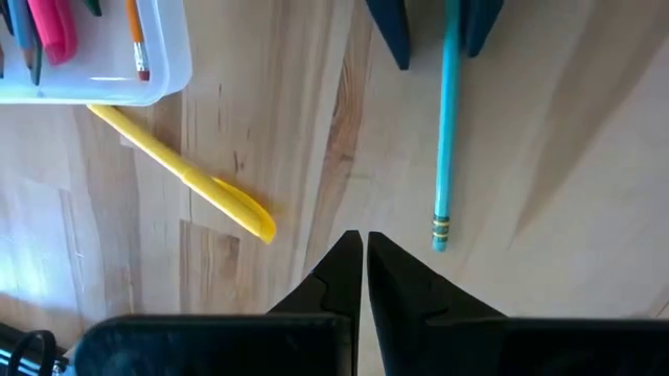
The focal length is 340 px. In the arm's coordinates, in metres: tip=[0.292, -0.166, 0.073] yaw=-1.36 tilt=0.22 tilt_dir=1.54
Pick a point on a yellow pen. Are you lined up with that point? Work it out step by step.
Yellow pen: pixel (184, 174)
Where the gripper would land: (387, 185)
Offset right in the image ≈ -0.121 m
Offset up in the image ≈ 0.000 m
Image right, in the arm's axes = (cos(yaw), sin(yaw)) = (cos(-1.36), sin(-1.36)) = (0.209, -0.978)
Image up, in the arm's axes = (-sin(yaw), cos(yaw)) = (0.978, 0.209)
Move = offset right × image right + offset up × image up = -0.121 × (0.209, -0.978) + 0.000 × (0.978, 0.209) = (-0.025, 0.118) m
Target = tip + move = (0.292, -0.166) + (-0.025, 0.118) = (0.267, -0.048) m
Length of the move = √((-0.025)² + 0.118²) = 0.121 m
Lined up (within 0.02 m)? 0.121 ≥ 0.02, so no
